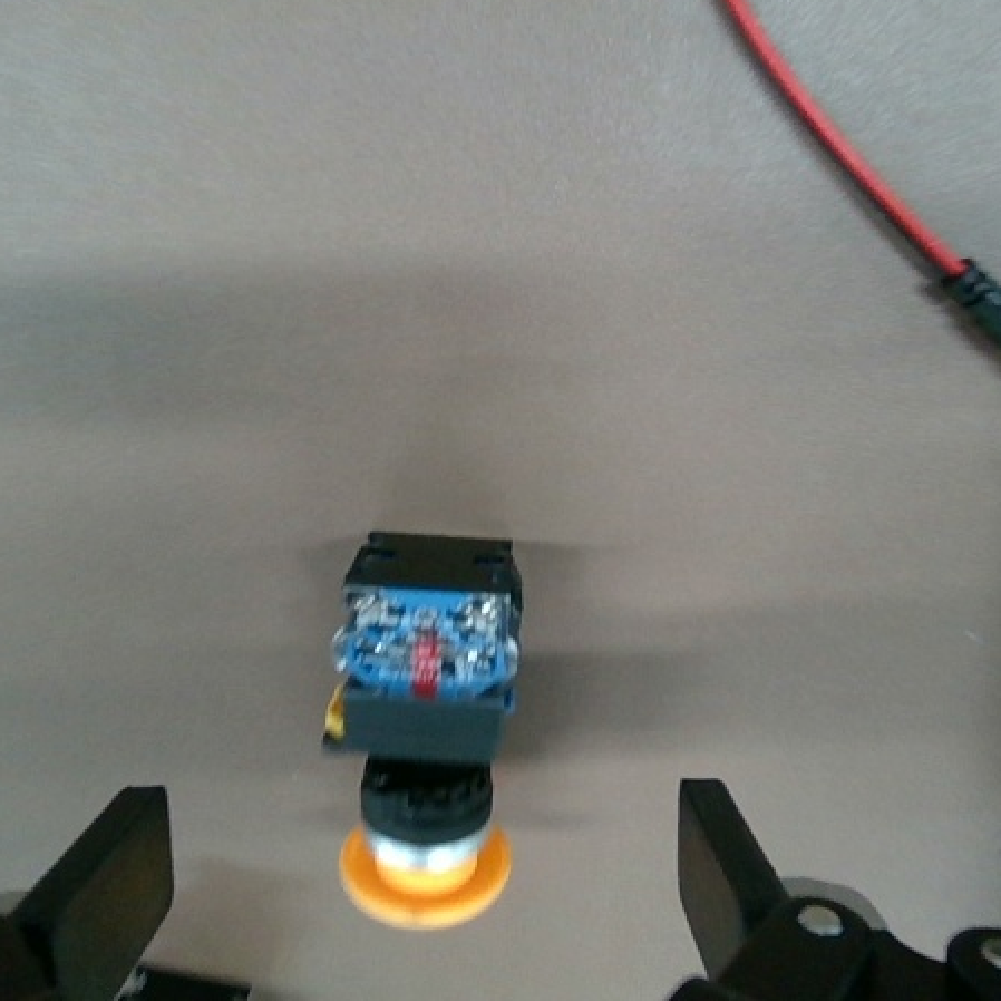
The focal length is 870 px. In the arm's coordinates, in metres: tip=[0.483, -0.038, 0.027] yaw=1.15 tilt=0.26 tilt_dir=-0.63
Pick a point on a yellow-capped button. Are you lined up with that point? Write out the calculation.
Yellow-capped button: pixel (424, 683)
Where the gripper would land: (436, 760)
Error right in the picture ≈ -0.001 m
Error up in the picture ≈ 0.018 m
Picture right, in the arm's axes = (cos(yaw), sin(yaw)) = (cos(1.15), sin(1.15)) = (0.408, 0.913)
Picture up, in the arm's axes = (-sin(yaw), cos(yaw)) = (-0.913, 0.408)
Move = error right × picture right + error up × picture up = -0.001 × (0.408, 0.913) + 0.018 × (-0.913, 0.408) = (-0.017, 0.006) m
Goal = tip + move = (0.483, -0.038) + (-0.017, 0.006) = (0.466, -0.032) m
Length of the move = √((-0.017)² + 0.006²) = 0.018 m
Lined up (within 0.02 m)? 0.018 < 0.02, so yes
